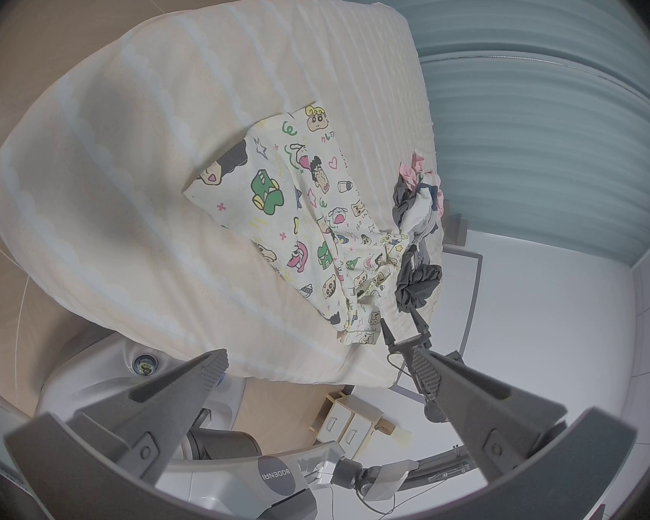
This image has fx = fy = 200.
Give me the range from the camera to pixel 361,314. It's roughly 18.5 in from the lens.
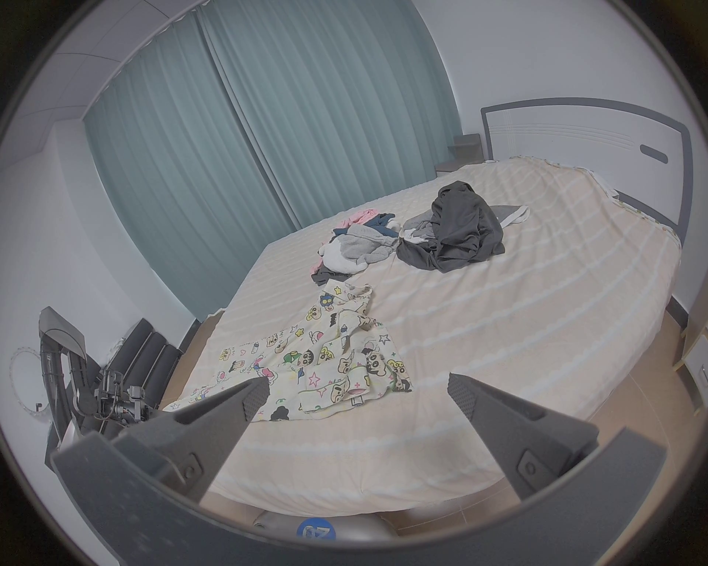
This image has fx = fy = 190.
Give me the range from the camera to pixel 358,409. It's roughly 11.4 in from the lens.
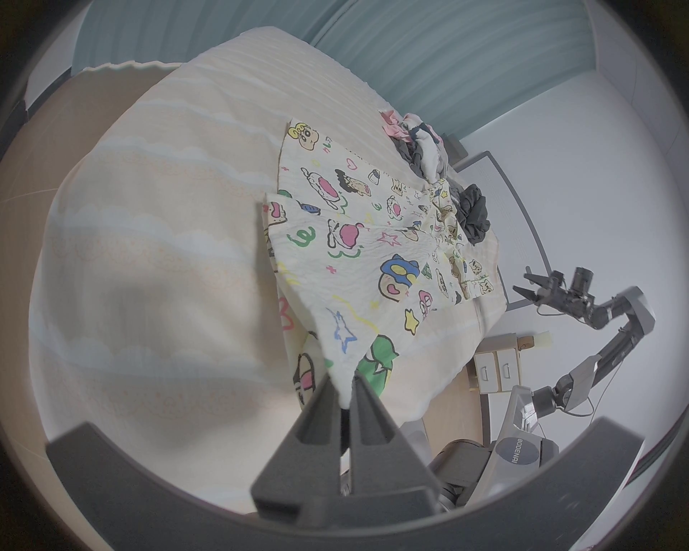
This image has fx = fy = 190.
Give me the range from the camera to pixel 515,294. It's roughly 47.6 in from the lens.
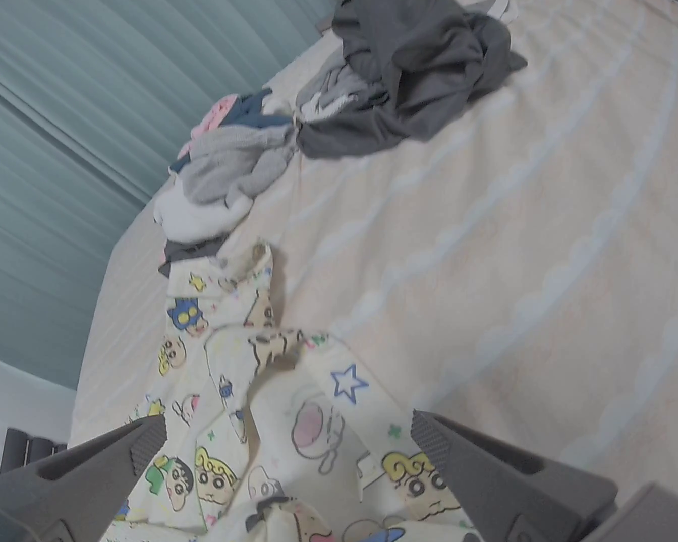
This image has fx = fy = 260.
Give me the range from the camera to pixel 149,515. It's roughly 5.9 in from the lens.
